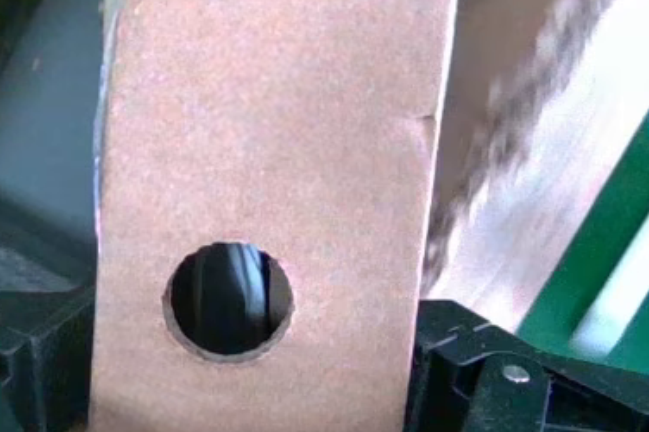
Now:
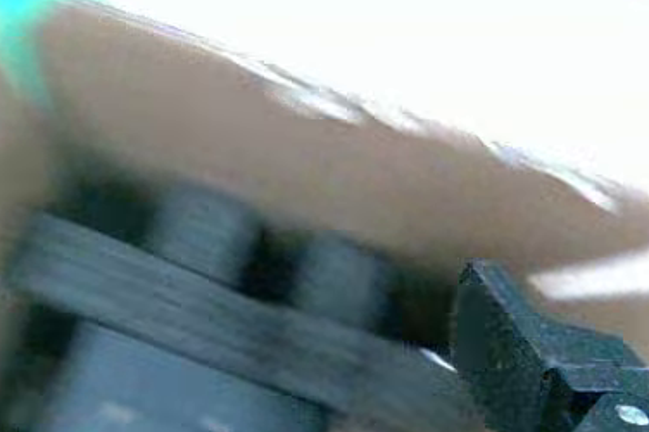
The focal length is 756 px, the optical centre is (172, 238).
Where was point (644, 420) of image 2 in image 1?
on the gripper
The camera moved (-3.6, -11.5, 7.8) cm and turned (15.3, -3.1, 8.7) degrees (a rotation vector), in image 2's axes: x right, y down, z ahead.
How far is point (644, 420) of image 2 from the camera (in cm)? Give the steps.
Match in image 1: it moves with the camera, so can't triangulate
Estimated depth ≈ 9.8 cm
